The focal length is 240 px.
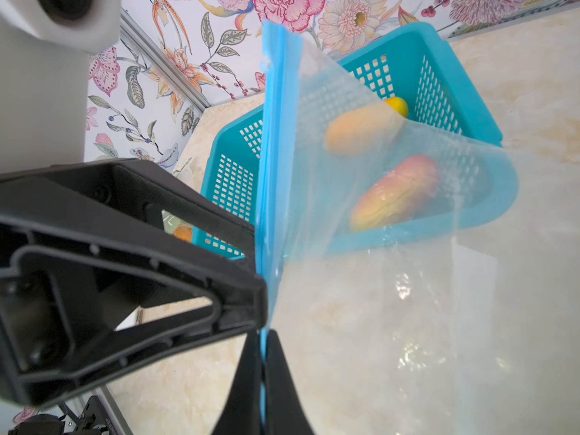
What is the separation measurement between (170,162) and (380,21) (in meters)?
0.64

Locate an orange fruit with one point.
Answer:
(352, 127)

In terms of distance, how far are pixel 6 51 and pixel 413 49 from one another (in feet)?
1.22

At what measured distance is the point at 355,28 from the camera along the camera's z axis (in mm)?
454

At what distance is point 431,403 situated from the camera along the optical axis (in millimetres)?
241

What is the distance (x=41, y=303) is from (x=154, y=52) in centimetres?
78.7

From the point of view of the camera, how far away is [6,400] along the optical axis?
6.5 centimetres

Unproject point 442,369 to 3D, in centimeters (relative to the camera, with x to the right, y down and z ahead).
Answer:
(14.0, 13.2, 24.7)

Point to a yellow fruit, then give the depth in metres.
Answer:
(395, 104), 0.325 metres

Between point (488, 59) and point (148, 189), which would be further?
point (488, 59)

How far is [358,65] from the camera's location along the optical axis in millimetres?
340

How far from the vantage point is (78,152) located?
0.09 m

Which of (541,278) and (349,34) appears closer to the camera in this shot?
(541,278)

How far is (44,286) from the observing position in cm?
6.2

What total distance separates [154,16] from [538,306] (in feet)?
2.68

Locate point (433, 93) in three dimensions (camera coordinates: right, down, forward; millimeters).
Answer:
(161, -132, 288)

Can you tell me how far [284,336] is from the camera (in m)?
0.30

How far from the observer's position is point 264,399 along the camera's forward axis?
6.6cm

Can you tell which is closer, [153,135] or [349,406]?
[349,406]
